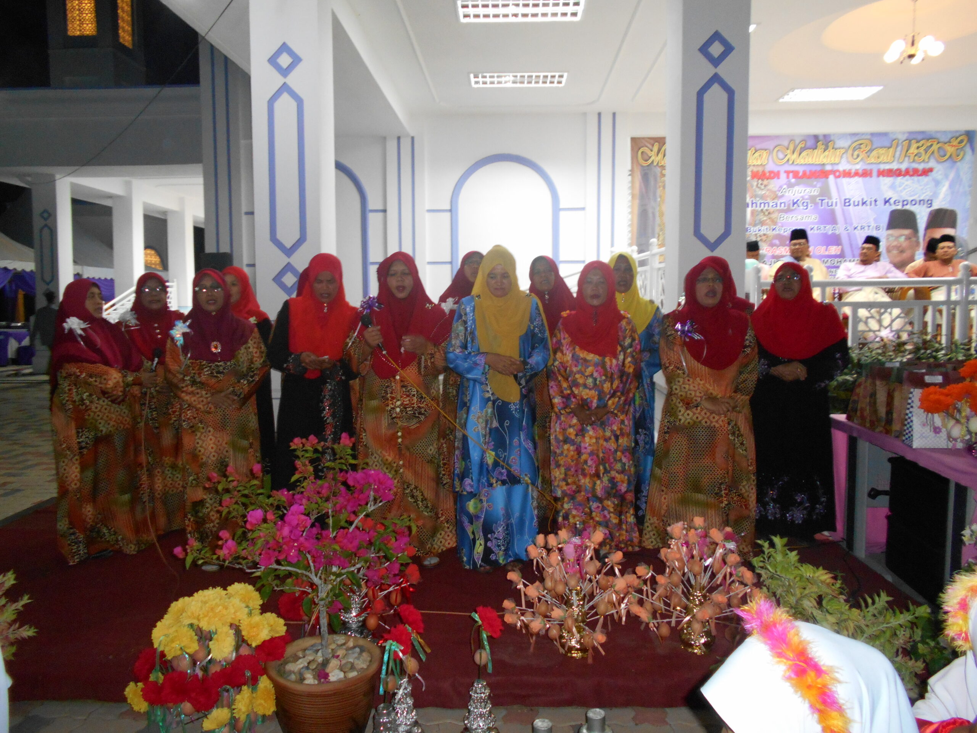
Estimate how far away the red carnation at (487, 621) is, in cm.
214.3
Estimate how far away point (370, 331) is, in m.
3.493
